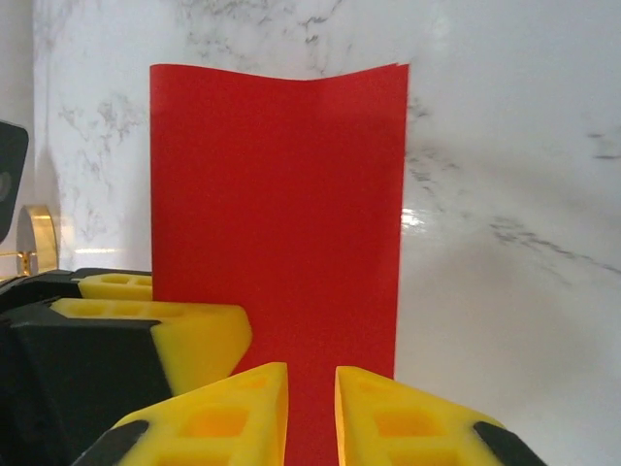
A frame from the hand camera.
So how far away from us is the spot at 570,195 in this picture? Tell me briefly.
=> In this image, the depth of the spot at 570,195 is roughly 8.9 centimeters.
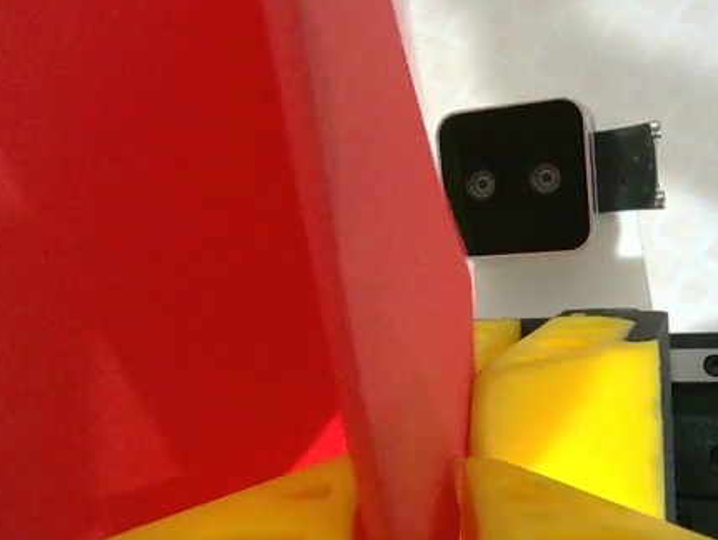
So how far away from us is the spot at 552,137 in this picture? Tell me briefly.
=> In this image, the depth of the spot at 552,137 is roughly 17.3 centimeters.
